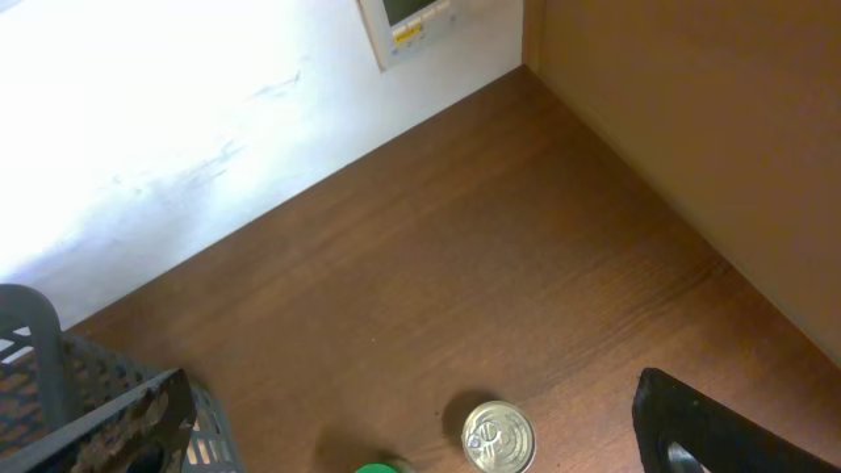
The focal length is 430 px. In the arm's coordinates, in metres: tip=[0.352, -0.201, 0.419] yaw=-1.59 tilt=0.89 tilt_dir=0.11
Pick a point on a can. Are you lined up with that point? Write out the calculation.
Can: pixel (500, 435)
Going straight down, the gripper lands at: (478, 430)
Gap right in the picture ≈ 0.022 m
Gap up in the picture ≈ -0.005 m
Picture right, in the arm's axes = (cos(yaw), sin(yaw)) = (cos(-1.59), sin(-1.59)) = (-0.019, -1.000)
Picture up, in the arm's axes = (-sin(yaw), cos(yaw)) = (1.000, -0.019)
Move = gap right × picture right + gap up × picture up = 0.022 × (-0.019, -1.000) + (-0.005) × (1.000, -0.019) = (-0.005, -0.022) m
New position = tip + move = (0.352, -0.201) + (-0.005, -0.022) = (0.347, -0.223) m
Distance to move = √((-0.005)² + (-0.022)²) = 0.023 m
Lined up (within 0.02 m)? 0.023 ≥ 0.02, so no
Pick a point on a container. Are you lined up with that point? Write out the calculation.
Container: pixel (79, 393)
Going straight down, the gripper lands at: (478, 430)
Gap right in the picture ≈ -0.271 m
Gap up in the picture ≈ 0.018 m
Picture right, in the arm's axes = (cos(yaw), sin(yaw)) = (cos(-1.59), sin(-1.59)) = (-0.019, -1.000)
Picture up, in the arm's axes = (-sin(yaw), cos(yaw)) = (1.000, -0.019)
Move = gap right × picture right + gap up × picture up = -0.271 × (-0.019, -1.000) + 0.018 × (1.000, -0.019) = (0.023, 0.271) m
New position = tip + move = (0.352, -0.201) + (0.023, 0.271) = (0.375, 0.070) m
Distance to move = √(0.023² + 0.271²) = 0.272 m
Lined up (within 0.02 m)? 0.272 ≥ 0.02, so no
